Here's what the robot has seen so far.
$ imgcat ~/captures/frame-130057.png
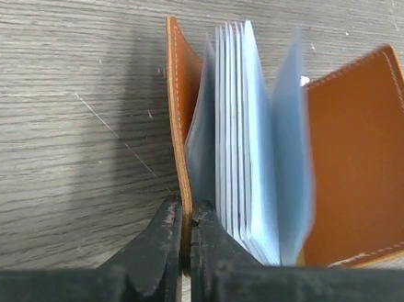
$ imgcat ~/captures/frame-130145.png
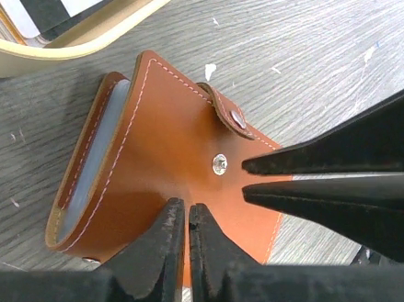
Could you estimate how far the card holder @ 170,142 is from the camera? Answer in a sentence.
Along the camera's viewing axis, the card holder @ 170,142 is 14.6 cm out.

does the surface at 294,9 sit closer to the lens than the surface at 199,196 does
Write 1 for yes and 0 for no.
0

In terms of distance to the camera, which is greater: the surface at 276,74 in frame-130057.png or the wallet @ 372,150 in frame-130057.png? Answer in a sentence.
Of the surface at 276,74 in frame-130057.png and the wallet @ 372,150 in frame-130057.png, the more distant from the viewpoint is the surface at 276,74 in frame-130057.png.

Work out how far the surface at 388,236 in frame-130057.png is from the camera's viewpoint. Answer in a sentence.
The surface at 388,236 in frame-130057.png lies at roughly 15.0 cm from the camera.

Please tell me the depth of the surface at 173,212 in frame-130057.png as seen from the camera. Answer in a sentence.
The distance between the lens and the surface at 173,212 in frame-130057.png is 12.4 cm.

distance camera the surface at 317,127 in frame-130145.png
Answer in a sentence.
The surface at 317,127 in frame-130145.png sits 29.4 cm from the camera.

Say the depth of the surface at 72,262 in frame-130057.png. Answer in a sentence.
The surface at 72,262 in frame-130057.png lies at roughly 15.2 cm from the camera.

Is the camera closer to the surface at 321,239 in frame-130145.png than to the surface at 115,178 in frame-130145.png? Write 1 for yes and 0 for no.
0

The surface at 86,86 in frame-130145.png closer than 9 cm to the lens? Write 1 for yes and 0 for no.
0

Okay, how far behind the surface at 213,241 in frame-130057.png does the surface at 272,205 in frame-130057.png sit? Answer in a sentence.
Along the optical axis, the surface at 272,205 in frame-130057.png lies beyond the surface at 213,241 in frame-130057.png by 4.8 cm.

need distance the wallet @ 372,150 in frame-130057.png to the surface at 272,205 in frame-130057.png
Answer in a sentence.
Measured point to point, the wallet @ 372,150 in frame-130057.png and the surface at 272,205 in frame-130057.png are 5.5 cm apart.

